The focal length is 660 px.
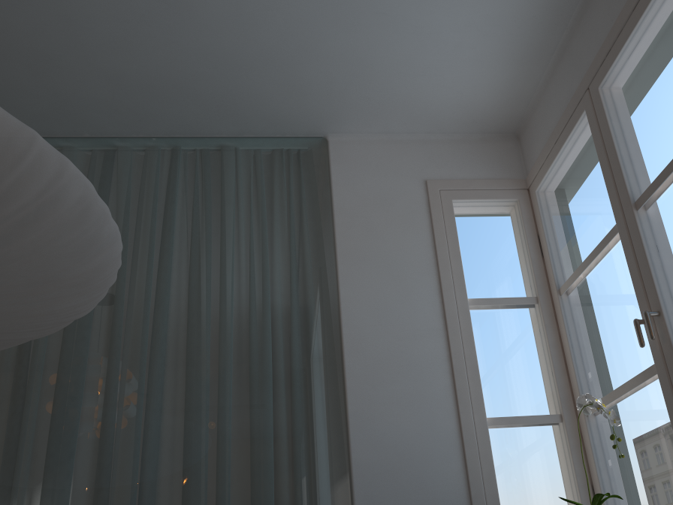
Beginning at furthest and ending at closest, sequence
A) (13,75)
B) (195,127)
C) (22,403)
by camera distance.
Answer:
(195,127) > (13,75) > (22,403)

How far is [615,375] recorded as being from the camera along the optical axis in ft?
85.5

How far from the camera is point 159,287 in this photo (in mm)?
2811

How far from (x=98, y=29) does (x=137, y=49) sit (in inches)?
6.2

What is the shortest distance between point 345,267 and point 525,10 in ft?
4.12

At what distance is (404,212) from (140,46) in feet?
4.30

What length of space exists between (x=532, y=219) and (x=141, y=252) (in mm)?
1778

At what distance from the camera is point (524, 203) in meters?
3.14

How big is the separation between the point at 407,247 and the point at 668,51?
111 feet

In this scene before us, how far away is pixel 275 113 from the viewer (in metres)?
3.08

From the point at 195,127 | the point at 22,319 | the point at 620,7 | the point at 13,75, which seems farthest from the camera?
the point at 195,127

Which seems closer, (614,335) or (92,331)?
(92,331)

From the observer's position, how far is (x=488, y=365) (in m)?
29.6

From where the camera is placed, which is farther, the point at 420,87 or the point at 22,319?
the point at 420,87

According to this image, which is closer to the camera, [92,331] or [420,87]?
[92,331]

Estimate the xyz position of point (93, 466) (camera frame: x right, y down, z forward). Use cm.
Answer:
(-91, 80, 245)

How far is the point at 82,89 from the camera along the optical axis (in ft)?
9.45

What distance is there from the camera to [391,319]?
2816mm

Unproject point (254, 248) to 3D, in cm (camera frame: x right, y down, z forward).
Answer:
(-36, -2, 293)

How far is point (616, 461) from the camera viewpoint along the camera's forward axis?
1287 inches

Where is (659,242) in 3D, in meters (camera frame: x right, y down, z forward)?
(16.14, -0.50, 32.94)

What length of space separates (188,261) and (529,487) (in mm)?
28304

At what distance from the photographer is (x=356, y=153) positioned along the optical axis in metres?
3.22
